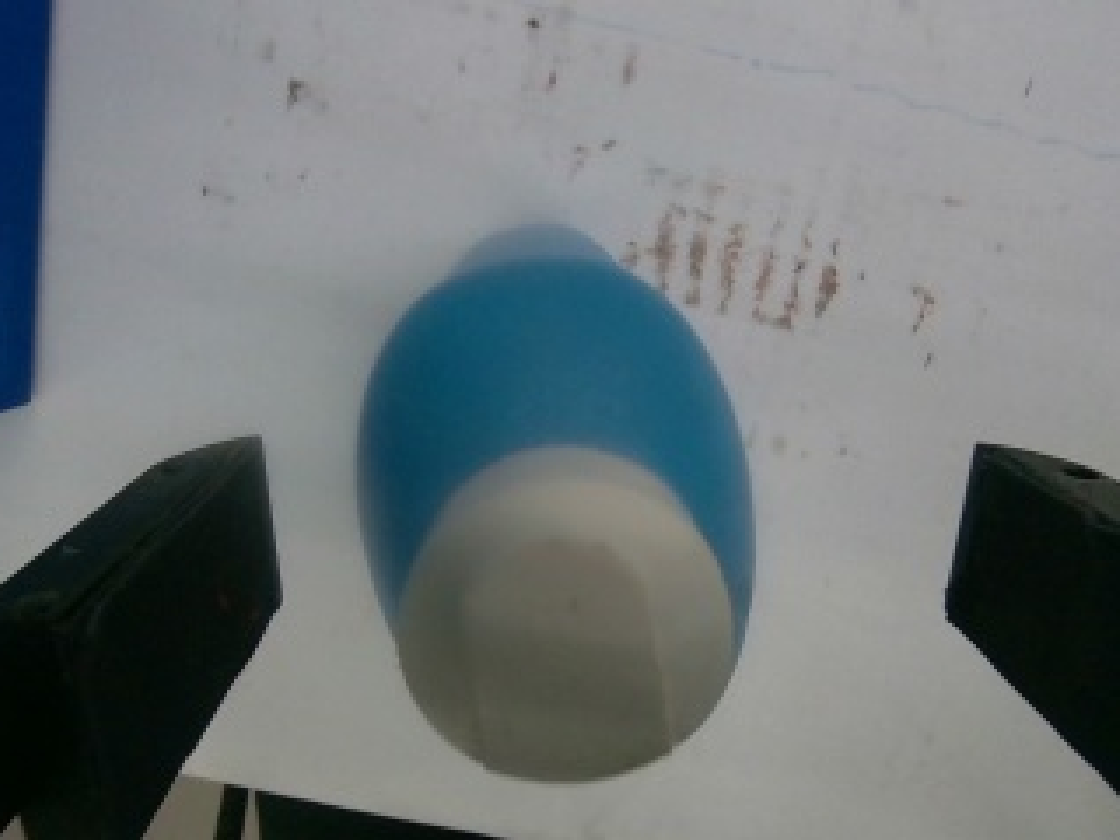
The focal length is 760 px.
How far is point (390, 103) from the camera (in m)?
0.235
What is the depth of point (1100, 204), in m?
0.243
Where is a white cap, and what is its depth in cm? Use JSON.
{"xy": [565, 628], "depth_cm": 6.3}
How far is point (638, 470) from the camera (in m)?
0.081
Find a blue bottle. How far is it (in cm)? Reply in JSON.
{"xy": [558, 484], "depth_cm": 7.2}
